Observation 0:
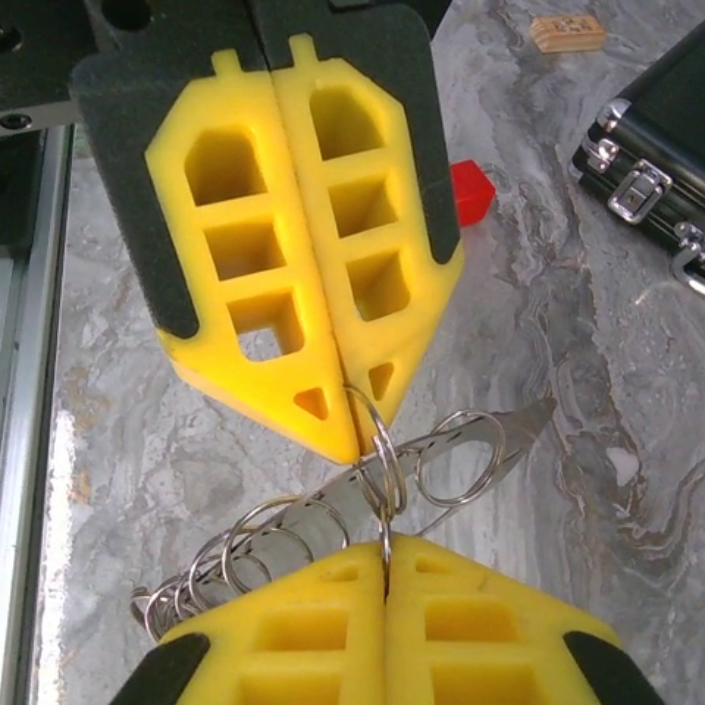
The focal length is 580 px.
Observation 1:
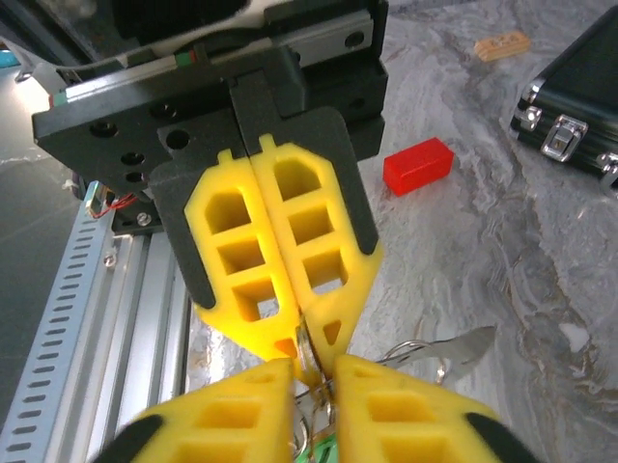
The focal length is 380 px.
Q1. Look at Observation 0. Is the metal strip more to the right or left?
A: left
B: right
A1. B

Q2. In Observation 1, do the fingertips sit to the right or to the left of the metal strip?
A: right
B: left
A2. A

